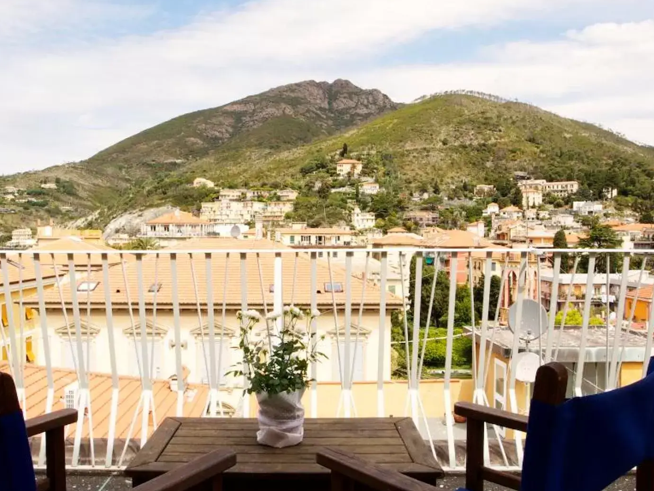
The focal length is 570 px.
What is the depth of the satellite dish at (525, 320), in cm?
313.1
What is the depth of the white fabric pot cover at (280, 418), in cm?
189.6
